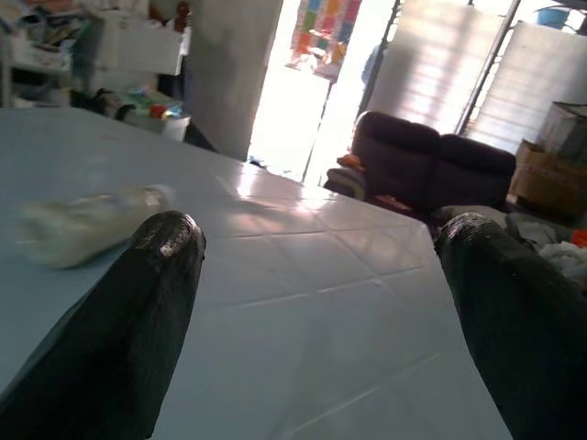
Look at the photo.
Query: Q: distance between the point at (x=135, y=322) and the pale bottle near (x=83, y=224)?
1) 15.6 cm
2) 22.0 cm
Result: 2
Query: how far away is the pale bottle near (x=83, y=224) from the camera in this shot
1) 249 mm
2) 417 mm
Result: 1
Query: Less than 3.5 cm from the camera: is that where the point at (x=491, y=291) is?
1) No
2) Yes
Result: 1
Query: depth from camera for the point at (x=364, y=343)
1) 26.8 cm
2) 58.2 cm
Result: 1
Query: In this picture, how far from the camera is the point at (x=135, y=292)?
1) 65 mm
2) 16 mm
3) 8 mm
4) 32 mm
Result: 1
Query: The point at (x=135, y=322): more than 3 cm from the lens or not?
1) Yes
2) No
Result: 1
